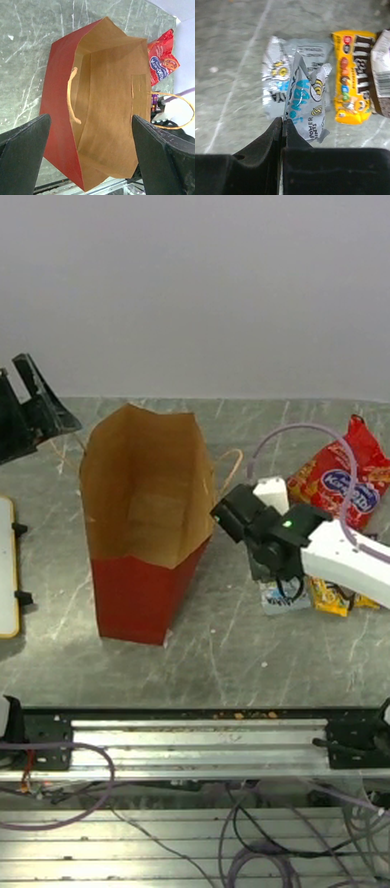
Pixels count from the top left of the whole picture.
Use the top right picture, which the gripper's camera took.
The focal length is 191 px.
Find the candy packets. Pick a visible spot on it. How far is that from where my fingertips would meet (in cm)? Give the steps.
Where the fingertips would meet: at (287, 121), depth ≈ 14.9 cm
Candy packets: at (353, 81), depth ≈ 23.4 cm
Forward = object depth − fingertip depth = 23.4 − 14.9 = 8.5 cm
Right of the fingertips ≈ 7.9 cm
Down from the fingertips ≈ -3.9 cm
Total distance = √(forward² + right² + down²) = √(8.5² + 7.9² + (-3.9)²) = 12.2 cm
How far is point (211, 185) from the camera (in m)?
0.03
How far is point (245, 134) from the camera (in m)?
0.26
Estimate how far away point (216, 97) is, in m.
0.23
